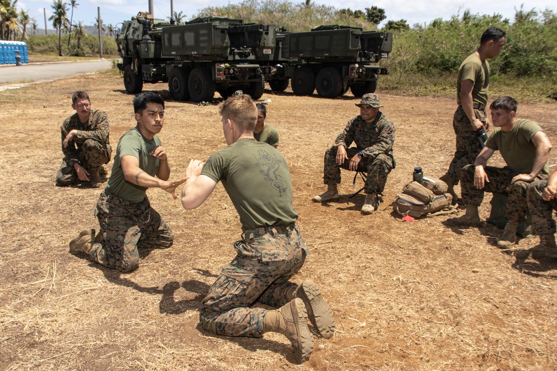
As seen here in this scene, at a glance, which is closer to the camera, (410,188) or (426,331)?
(426,331)

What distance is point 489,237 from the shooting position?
4.62m

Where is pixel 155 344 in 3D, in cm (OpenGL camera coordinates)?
(-77, -99, -287)

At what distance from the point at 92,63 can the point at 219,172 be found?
45007 millimetres

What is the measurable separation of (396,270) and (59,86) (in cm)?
1822

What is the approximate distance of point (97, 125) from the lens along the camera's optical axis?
5836 mm

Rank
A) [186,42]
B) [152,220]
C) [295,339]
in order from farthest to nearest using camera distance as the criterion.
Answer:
[186,42] > [152,220] > [295,339]

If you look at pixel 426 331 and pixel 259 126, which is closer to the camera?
pixel 426 331

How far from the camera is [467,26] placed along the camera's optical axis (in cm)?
2420

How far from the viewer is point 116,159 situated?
3824 mm

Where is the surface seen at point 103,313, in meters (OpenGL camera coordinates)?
(-1.22, -0.89, -3.19)

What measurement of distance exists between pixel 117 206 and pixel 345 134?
290 centimetres

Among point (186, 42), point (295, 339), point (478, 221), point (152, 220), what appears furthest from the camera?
point (186, 42)

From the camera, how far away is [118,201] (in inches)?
152

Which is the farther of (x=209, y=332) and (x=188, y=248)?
(x=188, y=248)

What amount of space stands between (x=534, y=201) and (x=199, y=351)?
10.3 ft

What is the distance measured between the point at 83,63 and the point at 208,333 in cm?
4310

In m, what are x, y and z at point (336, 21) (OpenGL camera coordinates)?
(4.58, 13.02, -36.47)

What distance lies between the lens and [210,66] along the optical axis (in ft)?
46.5

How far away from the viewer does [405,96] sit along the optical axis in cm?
1795

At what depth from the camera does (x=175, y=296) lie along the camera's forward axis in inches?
136

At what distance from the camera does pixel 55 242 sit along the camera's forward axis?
431 centimetres

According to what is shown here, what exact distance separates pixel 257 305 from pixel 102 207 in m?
1.58
